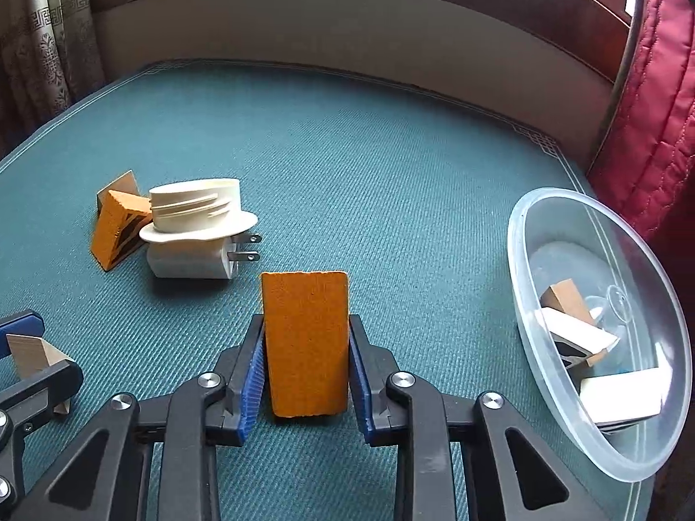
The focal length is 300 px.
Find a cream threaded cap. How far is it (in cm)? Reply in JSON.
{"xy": [198, 214], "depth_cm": 13.3}
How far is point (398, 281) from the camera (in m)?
0.16
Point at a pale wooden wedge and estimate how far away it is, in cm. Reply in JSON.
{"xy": [119, 187], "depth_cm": 17.1}
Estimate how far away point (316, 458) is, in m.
0.10
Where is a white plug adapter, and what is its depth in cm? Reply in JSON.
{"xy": [193, 260], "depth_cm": 13.8}
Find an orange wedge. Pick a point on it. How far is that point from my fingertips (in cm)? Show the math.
Where the fingertips would meet: pixel (312, 327), depth ≈ 12.9 cm
Orange wedge: pixel (305, 341), depth ≈ 10.1 cm
Forward = object depth - fingertip depth = 10.1 - 12.9 = -2.8 cm
Right of the fingertips ≈ -0.3 cm
Down from the fingertips ≈ -0.3 cm
Straight-line distance = √(forward² + right² + down²) = √((-2.8)² + (-0.3)² + (-0.3)²) = 2.8 cm
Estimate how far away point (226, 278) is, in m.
0.15
